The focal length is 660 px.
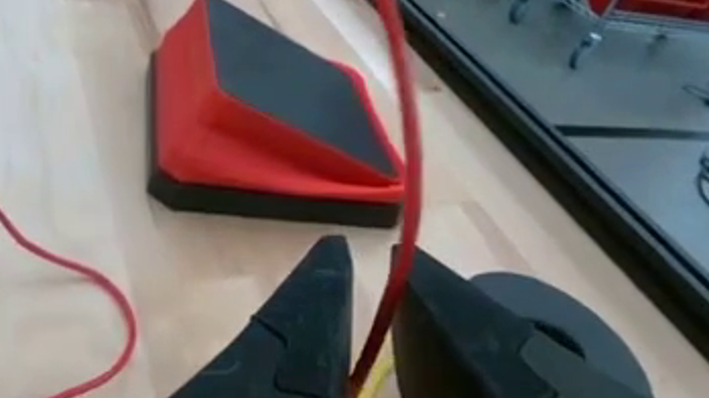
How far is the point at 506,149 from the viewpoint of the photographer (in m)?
0.39

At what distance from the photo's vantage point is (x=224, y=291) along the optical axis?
232 millimetres

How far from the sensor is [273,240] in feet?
0.85

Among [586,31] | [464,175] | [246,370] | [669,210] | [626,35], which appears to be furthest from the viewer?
[626,35]

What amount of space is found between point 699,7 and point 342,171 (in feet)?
10.41

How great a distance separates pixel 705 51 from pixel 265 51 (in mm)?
3902

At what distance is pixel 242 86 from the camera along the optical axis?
252 millimetres

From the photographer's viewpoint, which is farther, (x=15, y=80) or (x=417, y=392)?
(x=15, y=80)

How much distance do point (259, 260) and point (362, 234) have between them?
5.2 centimetres

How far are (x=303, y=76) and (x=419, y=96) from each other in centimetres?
11.8

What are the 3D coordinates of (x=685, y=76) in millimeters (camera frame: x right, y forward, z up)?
(1575, 3213, 592)

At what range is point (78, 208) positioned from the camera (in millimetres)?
238

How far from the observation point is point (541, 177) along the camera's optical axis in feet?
1.20

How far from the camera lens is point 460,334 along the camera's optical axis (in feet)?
0.25

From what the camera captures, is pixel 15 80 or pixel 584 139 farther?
pixel 584 139

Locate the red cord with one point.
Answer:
(401, 55)

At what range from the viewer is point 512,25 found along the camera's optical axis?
9.839ft

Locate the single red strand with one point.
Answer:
[380, 319]

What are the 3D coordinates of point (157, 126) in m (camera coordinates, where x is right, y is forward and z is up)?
(-0.084, 0.274, 0.031)
